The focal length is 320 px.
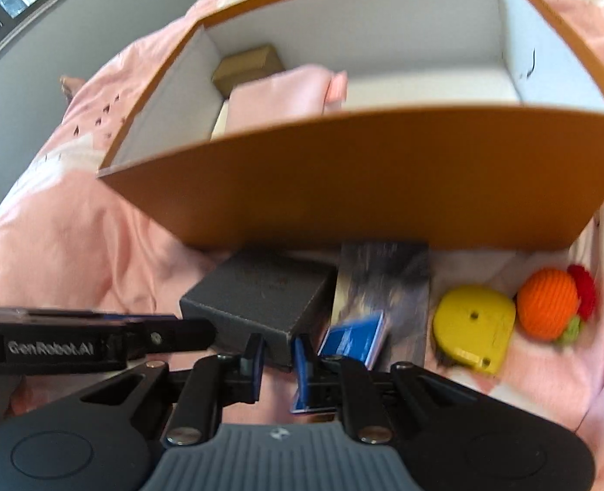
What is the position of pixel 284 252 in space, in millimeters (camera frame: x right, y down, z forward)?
(-13, 5, 238)

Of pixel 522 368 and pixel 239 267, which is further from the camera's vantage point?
pixel 239 267

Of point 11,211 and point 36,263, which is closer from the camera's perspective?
point 36,263

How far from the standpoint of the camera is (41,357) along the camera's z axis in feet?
0.277

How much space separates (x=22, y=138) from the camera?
0.882m

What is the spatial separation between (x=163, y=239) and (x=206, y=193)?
108 mm

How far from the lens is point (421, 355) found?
0.160 m

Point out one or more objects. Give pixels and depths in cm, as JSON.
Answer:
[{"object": "dark grey box", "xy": [260, 298], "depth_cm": 18.0}, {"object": "yellow tape measure", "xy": [475, 326], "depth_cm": 16.4}, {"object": "small blue box", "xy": [353, 334], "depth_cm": 17.2}, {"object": "dark picture card", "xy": [381, 285], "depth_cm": 18.7}, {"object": "orange knitted toy", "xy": [551, 304], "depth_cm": 14.2}]

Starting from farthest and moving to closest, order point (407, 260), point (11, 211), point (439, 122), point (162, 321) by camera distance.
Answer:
point (11, 211) > point (407, 260) > point (162, 321) > point (439, 122)

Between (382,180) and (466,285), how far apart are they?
9.1 cm

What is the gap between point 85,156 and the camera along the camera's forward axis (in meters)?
0.305

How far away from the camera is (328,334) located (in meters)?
0.180

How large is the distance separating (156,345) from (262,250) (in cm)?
10.5

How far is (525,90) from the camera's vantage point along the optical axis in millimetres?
211

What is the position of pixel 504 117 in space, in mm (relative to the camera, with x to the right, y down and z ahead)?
(77, -49, 99)

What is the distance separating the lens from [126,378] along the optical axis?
77 millimetres

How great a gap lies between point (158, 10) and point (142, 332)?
187.5 cm

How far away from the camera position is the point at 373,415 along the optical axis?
2.40 inches
